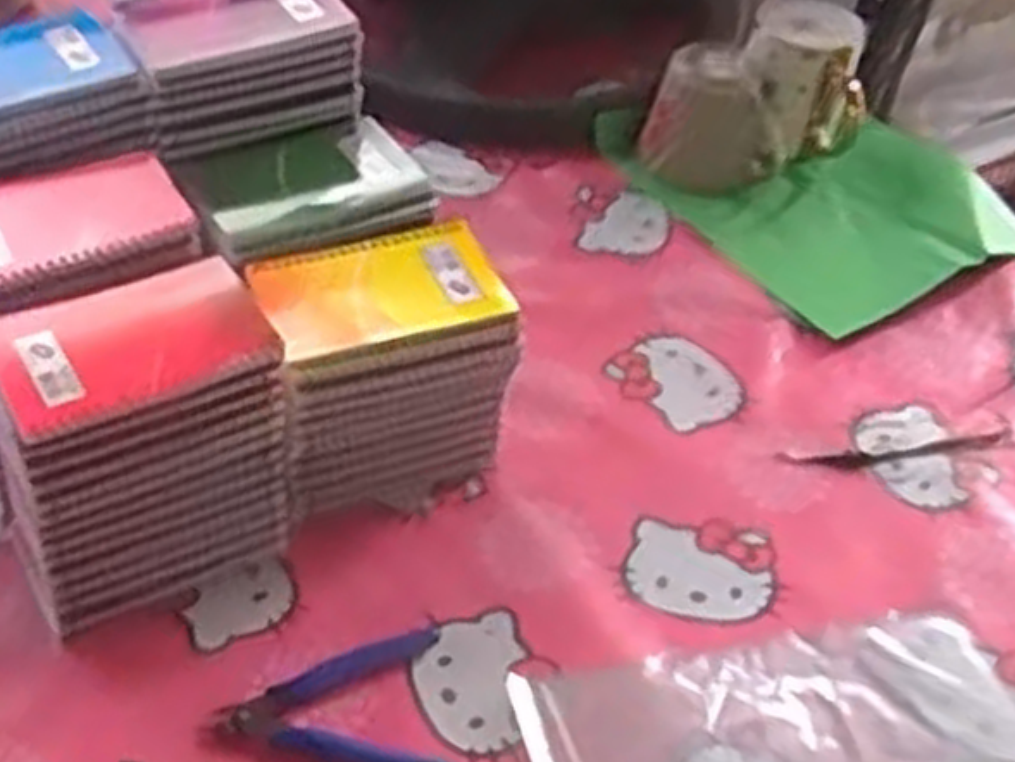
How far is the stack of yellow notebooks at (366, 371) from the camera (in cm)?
76.6
